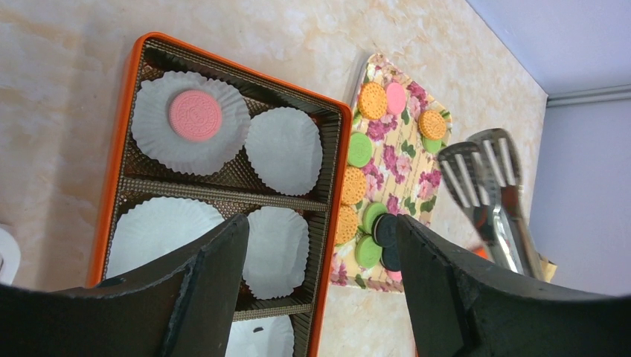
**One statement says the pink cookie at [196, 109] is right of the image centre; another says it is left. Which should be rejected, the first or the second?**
the first

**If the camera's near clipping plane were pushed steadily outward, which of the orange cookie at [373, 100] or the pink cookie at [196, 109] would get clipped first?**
the pink cookie

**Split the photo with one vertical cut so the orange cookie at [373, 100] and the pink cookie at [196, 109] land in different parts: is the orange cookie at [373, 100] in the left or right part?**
right

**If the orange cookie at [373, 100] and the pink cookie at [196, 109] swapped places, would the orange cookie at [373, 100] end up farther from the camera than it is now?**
no

